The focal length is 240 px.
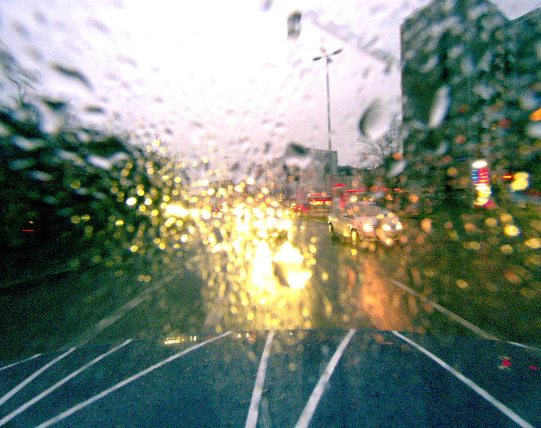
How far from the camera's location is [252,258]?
7.97m

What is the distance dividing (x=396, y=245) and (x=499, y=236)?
12.0 ft

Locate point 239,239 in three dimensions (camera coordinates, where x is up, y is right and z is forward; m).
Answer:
(-1.33, -1.59, 12.40)

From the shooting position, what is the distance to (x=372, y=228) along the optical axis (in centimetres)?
873

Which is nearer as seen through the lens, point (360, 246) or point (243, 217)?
point (360, 246)

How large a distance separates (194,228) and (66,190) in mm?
13216

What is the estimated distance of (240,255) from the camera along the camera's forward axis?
851 cm

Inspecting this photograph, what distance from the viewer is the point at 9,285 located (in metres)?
5.74

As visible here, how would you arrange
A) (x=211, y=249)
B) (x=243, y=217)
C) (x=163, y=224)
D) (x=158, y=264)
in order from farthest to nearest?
(x=243, y=217), (x=163, y=224), (x=211, y=249), (x=158, y=264)

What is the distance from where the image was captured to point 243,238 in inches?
513

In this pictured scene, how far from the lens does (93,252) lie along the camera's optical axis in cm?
1017

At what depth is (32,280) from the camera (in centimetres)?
609

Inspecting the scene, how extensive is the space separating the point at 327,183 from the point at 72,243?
1698 centimetres

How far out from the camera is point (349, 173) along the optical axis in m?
19.9

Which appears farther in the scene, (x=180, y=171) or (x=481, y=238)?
(x=180, y=171)

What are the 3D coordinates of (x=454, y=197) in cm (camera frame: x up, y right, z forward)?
(199, 2264, 2912)

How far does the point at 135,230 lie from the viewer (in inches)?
683

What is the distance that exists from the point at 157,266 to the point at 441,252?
1041 cm

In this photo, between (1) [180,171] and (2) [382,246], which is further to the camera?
(1) [180,171]

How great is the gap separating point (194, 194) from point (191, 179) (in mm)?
2454

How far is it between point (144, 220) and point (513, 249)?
75.0ft

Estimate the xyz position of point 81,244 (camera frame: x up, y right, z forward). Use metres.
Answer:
(-1.25, -7.90, 10.07)

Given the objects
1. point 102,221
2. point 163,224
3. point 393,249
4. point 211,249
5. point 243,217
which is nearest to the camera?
point 393,249
